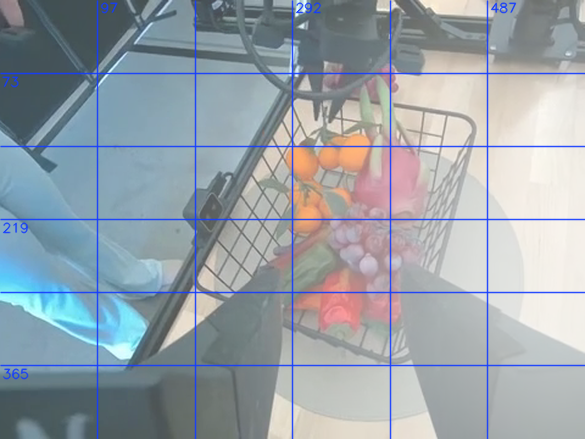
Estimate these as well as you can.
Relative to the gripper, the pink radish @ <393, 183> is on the right.
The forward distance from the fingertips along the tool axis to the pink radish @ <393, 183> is 13.0in.
